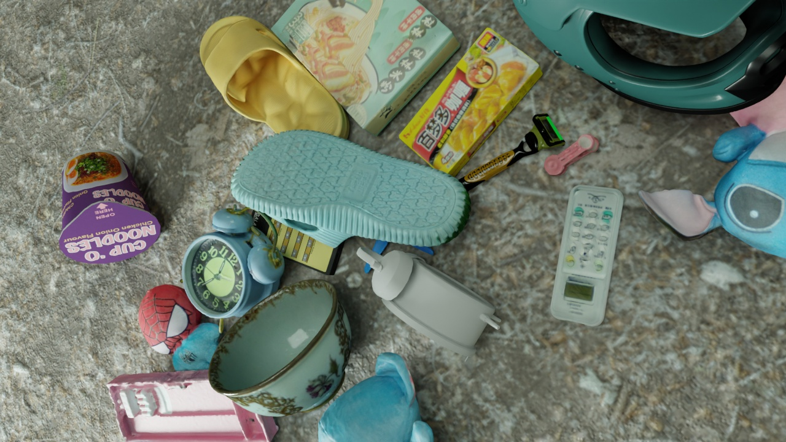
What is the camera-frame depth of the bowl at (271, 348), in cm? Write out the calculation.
Edges: (213, 353), (350, 353)
True span across the view: about 14.9 cm
Span in pixels = 350 - 213 = 137 px
Focal length: about 560 px
Distance from the camera = focal length * true span / span in pixels = 560 * 14.9 / 137 = 60.9 cm
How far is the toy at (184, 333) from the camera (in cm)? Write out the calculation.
Edges: (142, 299), (208, 366)
True span across the view: about 12.1 cm
Span in pixels = sqrt((208 - 142)^2 + (366 - 299)^2) = 94 px
Distance from the camera = focal length * true span / span in pixels = 560 * 12.1 / 94 = 72.1 cm
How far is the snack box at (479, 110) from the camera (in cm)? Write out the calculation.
Edges: (516, 47), (421, 158)
True span across the view: about 15.9 cm
Span in pixels = sqrt((516 - 421)^2 + (158 - 47)^2) = 146 px
Distance from the camera = focal length * true span / span in pixels = 560 * 15.9 / 146 = 61.0 cm
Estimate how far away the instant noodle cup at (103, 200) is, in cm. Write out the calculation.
Edges: (109, 151), (109, 263)
True span across the view: about 15.1 cm
Span in pixels = 263 - 151 = 112 px
Distance from the camera = focal length * true span / span in pixels = 560 * 15.1 / 112 = 75.5 cm
